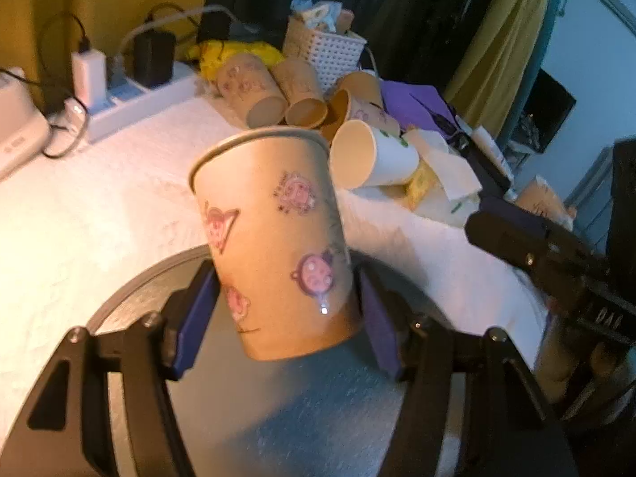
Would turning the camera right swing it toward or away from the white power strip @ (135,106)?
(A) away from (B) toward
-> (A) away from
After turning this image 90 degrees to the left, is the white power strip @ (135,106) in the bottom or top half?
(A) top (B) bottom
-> (B) bottom
